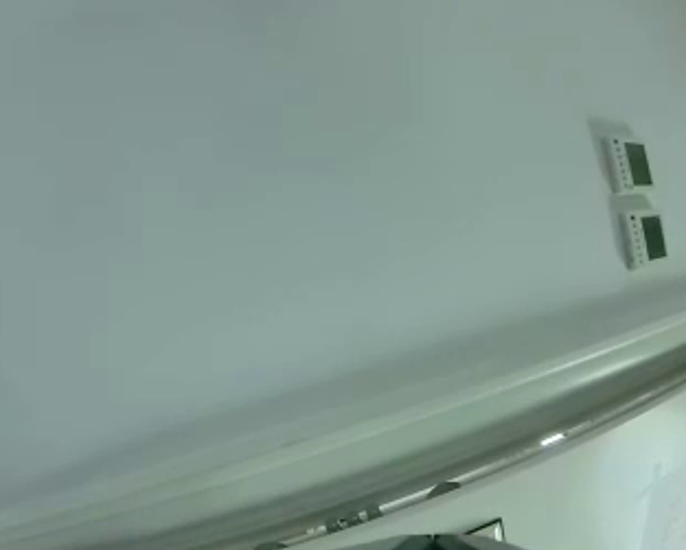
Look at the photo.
Question: Estimate depth: pixel (641,408). (Unit: cm) Digits only.
Answer: 31.1

Question: Give the depth of the plain white wall @ (270,136) relative to the camera. (Unit: cm) Digits only.
Answer: 37.2

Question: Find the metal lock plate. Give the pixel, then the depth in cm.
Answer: metal lock plate not visible

